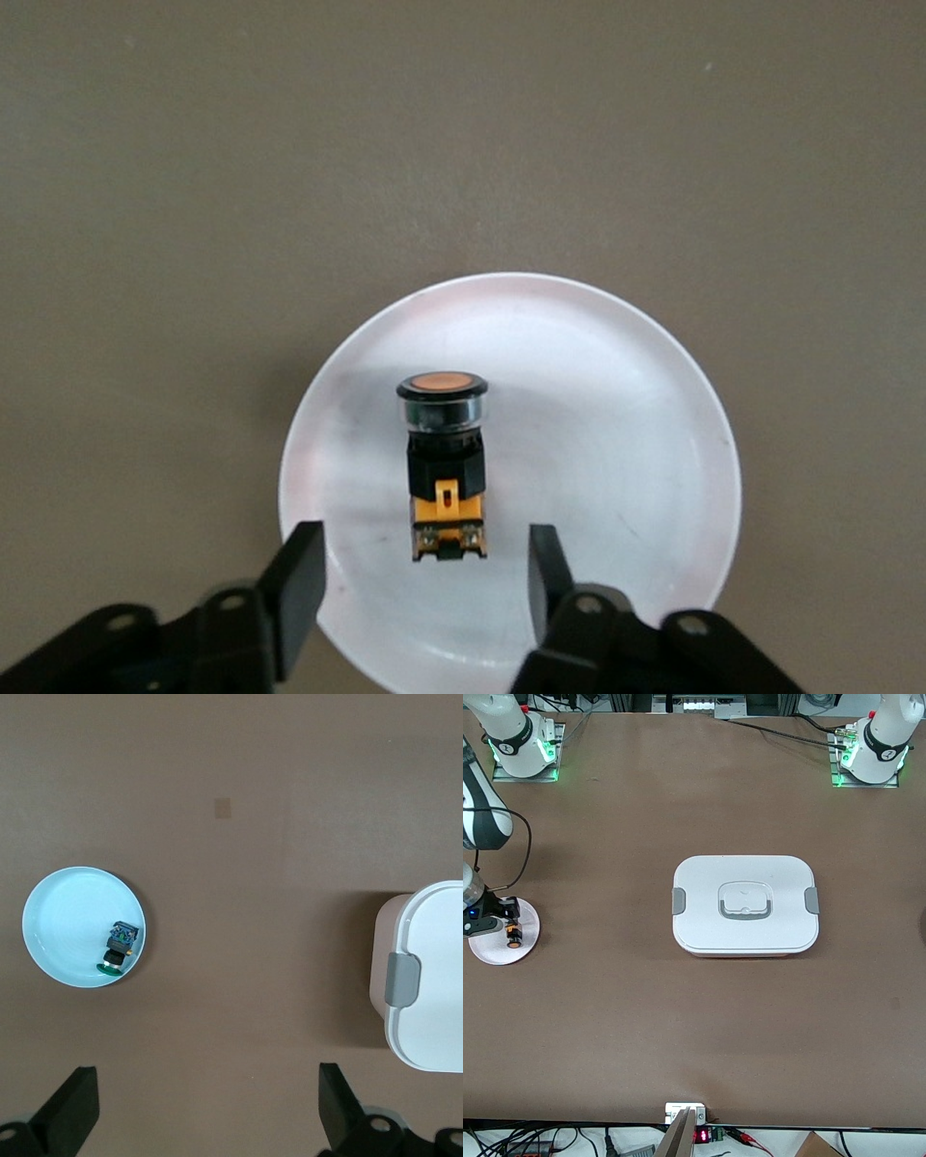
The switch at pixel (x=444, y=462): offset from the fingertips, in the hand frame in centimeters? A rough figure will do.

Right 0 cm, up 1 cm, forward 4 cm

